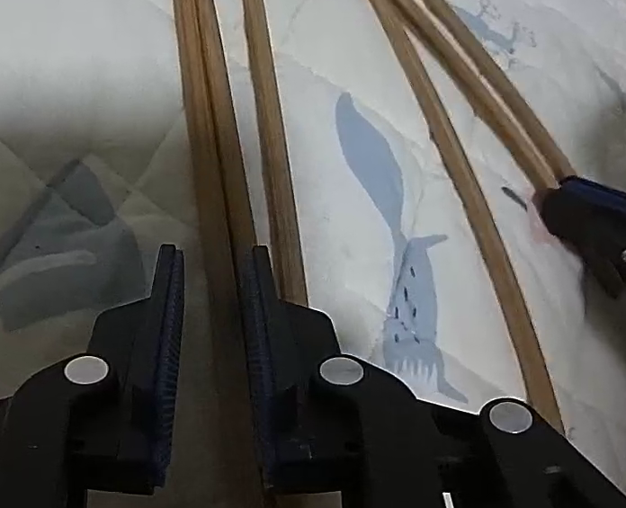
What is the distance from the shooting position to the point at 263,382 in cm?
8.5

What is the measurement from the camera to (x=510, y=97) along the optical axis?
0.216 metres

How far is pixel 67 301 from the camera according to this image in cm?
12.1

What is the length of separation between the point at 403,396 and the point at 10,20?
155 mm

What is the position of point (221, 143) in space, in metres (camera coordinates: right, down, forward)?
(-0.026, -0.032, 0.155)

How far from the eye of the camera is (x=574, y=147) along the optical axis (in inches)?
8.83

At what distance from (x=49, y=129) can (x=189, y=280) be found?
0.187 ft

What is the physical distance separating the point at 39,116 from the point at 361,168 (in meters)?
0.098

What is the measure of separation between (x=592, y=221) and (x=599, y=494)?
0.443 ft

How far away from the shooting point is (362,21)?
0.205 metres

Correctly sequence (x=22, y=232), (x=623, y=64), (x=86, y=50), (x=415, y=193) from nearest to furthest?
(x=22, y=232)
(x=86, y=50)
(x=415, y=193)
(x=623, y=64)

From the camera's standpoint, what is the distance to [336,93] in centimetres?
18.1

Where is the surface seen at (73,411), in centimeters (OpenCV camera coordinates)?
(-3.3, 2.4, 7.3)

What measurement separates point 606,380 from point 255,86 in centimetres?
16.1

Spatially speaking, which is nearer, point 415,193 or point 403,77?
point 415,193

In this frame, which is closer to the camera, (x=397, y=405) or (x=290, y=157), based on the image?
(x=397, y=405)

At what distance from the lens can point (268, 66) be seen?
174 millimetres

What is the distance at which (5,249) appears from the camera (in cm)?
11.9

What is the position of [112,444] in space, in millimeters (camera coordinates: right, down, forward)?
(-26, 28, 71)

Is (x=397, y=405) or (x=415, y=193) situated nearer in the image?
(x=397, y=405)

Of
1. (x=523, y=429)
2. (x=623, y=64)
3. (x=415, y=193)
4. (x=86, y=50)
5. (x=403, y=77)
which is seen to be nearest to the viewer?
(x=523, y=429)

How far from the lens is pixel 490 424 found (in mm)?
77

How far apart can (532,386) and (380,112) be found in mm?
104
